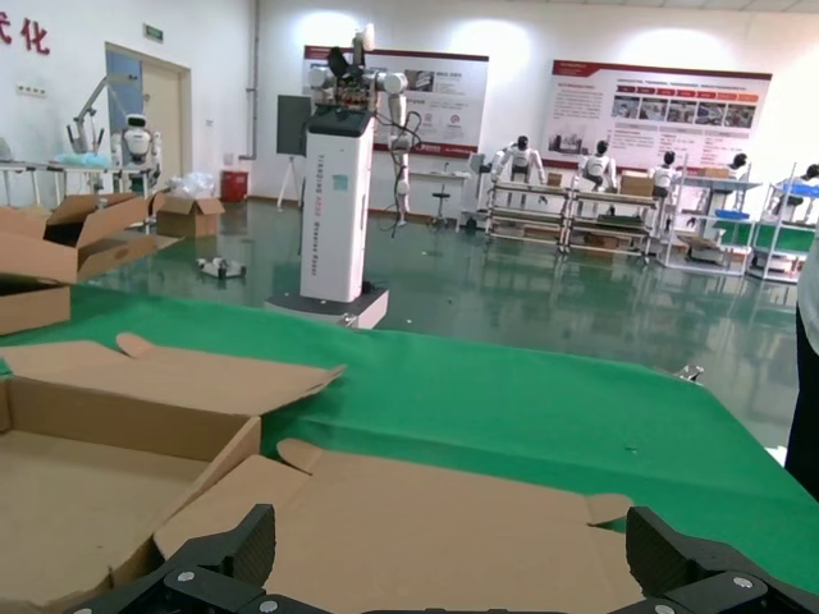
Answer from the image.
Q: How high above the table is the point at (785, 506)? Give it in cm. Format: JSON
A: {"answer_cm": 0.0}
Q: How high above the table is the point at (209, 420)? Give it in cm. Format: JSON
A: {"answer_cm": 4.2}
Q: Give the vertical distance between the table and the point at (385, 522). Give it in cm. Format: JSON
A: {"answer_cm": 1.7}
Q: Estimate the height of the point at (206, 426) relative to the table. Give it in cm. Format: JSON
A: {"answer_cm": 3.6}
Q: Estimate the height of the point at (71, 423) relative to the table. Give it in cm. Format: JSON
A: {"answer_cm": 1.9}
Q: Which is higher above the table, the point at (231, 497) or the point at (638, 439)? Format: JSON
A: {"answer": "point at (231, 497)"}
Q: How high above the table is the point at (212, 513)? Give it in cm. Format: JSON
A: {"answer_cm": 4.8}
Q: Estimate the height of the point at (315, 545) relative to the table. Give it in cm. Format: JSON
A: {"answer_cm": 3.1}
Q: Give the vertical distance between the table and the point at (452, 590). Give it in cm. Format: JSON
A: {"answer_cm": 2.6}
